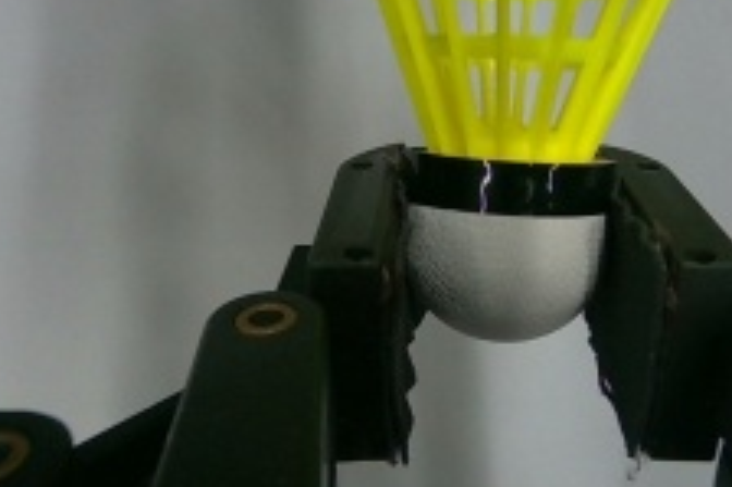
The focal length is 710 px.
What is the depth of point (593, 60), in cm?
8.4
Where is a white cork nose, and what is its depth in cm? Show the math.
Pixel: (504, 269)
Edges: (500, 338), (506, 217)
Apparent size = √((506 − 500)² + (338 − 217)²) = 121 px
True size ≈ 1.5 cm
Distance from the camera = focal length × true size ÷ apparent size = 710 × 1.5 ÷ 121 = 8.8 cm
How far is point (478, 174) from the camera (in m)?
0.09
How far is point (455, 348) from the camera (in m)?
0.19
